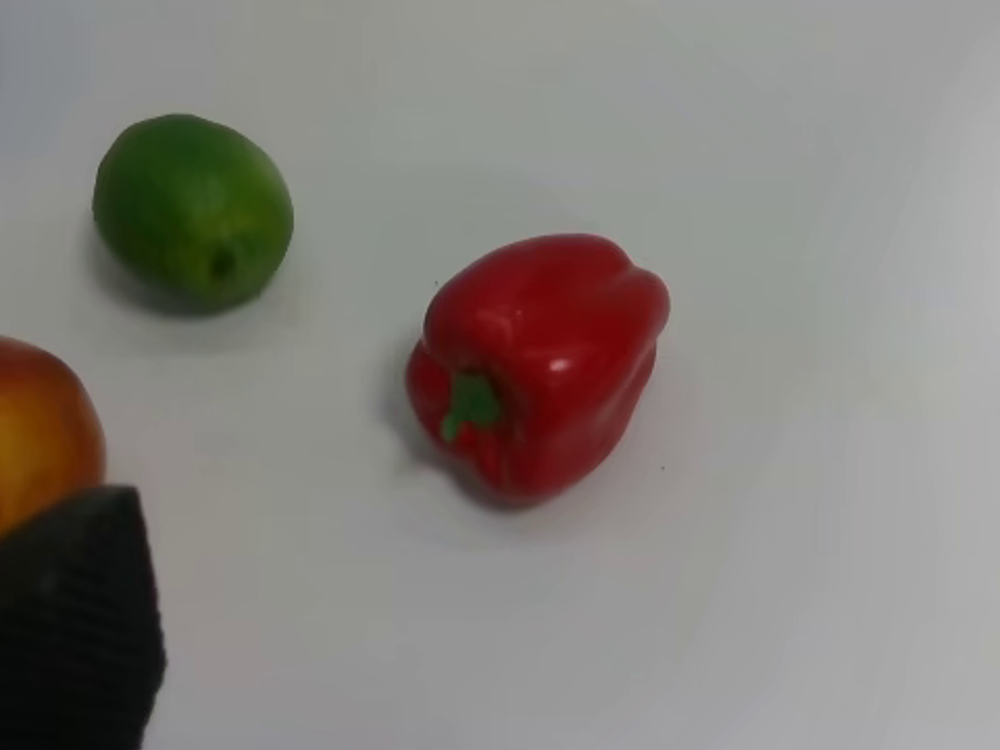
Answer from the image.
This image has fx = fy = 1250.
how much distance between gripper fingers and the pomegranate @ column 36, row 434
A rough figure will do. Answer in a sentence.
The pomegranate @ column 36, row 434 lies roughly 30 centimeters from the fingertips.
